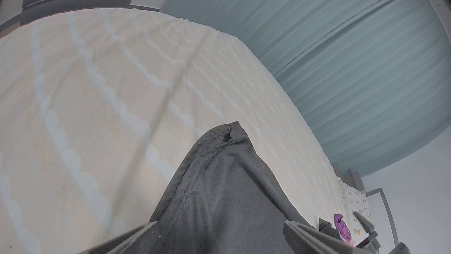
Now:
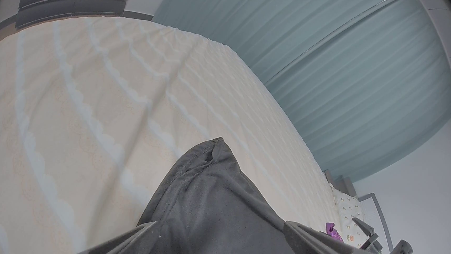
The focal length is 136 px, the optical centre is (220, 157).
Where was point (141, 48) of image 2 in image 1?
[155, 38]
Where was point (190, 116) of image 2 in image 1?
[207, 101]
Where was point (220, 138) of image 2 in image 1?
[237, 123]
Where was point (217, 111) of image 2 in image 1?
[231, 98]
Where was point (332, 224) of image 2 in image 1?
[340, 216]
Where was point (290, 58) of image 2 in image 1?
[299, 50]
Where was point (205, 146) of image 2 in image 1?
[222, 129]
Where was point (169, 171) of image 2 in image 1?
[191, 149]
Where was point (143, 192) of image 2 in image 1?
[167, 167]
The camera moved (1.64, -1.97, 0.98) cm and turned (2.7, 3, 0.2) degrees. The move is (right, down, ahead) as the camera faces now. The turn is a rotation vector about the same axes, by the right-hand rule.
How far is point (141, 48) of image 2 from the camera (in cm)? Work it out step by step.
In image 1: (155, 38)
Lens distortion: too large to triangulate
Depth by eye ≈ 23.0 cm
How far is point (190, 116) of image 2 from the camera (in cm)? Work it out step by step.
In image 1: (207, 101)
Lens distortion: small
Without the rotation = (207, 101) rotated by (-2.7, -3, -0.2) degrees = (200, 108)
Parallax in x = 200 - 190 = 10 px
Pixels from centre = 200 - 220 = -20 px
Depth = (focal length × move right - pixels from centre × move ahead) / parallax = (136 × 1.64 - (-20) × 0.98) / 10 = (223.04 - (-19.6)) / 10 = 242.64 / 10 = 24.3 cm
